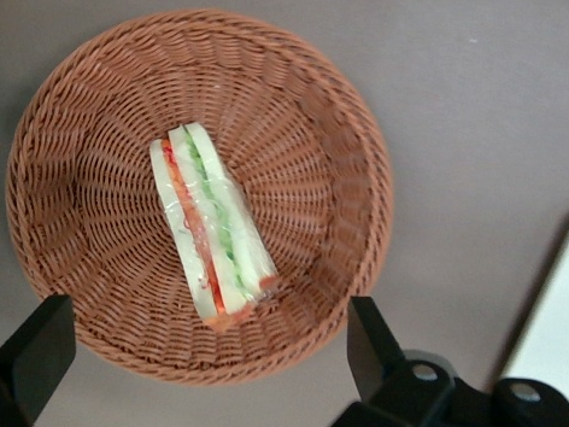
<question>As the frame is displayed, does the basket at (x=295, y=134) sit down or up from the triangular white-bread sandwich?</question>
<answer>up</answer>
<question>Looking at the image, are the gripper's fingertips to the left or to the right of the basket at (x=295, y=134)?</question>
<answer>left</answer>
